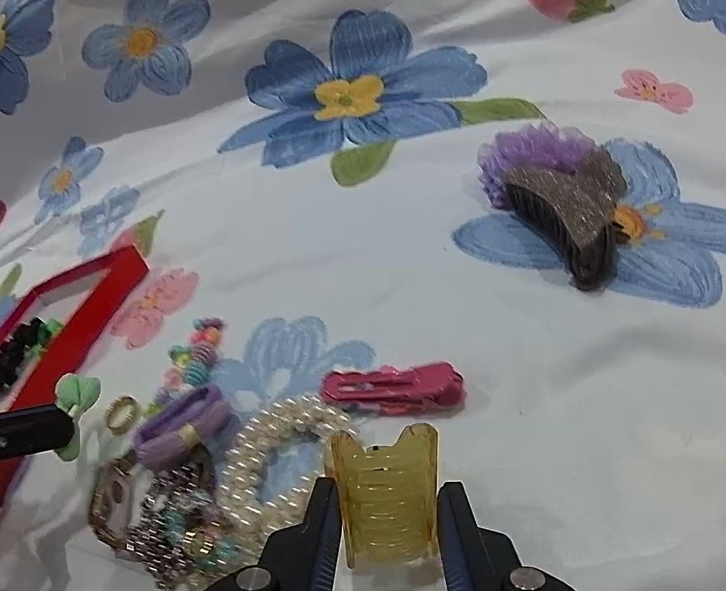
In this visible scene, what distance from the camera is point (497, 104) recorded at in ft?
1.252

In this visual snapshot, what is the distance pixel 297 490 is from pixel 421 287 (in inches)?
4.52

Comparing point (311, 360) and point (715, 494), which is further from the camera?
point (311, 360)

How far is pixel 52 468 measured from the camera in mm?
212

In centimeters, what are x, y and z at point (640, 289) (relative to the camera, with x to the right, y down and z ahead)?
(12.4, -0.7, 17.9)

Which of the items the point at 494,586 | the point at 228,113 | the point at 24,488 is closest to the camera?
the point at 494,586

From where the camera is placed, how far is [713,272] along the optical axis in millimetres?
172

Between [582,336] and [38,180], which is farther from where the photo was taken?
[38,180]

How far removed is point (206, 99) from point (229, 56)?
2.43 inches

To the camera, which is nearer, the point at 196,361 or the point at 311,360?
the point at 311,360

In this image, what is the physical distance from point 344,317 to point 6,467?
0.241 meters

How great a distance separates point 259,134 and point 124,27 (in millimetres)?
273

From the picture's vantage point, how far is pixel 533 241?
0.230m

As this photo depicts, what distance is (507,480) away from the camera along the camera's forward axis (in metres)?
0.138

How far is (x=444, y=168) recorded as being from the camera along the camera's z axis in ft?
1.037

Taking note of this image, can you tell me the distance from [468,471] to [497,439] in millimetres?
16

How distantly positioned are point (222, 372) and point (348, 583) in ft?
0.433

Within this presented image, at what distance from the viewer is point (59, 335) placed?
10.78 inches

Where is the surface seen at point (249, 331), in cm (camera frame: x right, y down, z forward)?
(-6.1, 1.8, 24.2)

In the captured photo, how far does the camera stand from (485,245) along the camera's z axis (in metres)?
0.234

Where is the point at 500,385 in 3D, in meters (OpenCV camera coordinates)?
(0.053, 0.034, 0.169)

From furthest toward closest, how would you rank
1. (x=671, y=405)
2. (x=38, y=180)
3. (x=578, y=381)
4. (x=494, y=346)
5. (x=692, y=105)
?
1. (x=38, y=180)
2. (x=692, y=105)
3. (x=494, y=346)
4. (x=578, y=381)
5. (x=671, y=405)

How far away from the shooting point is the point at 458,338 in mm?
193
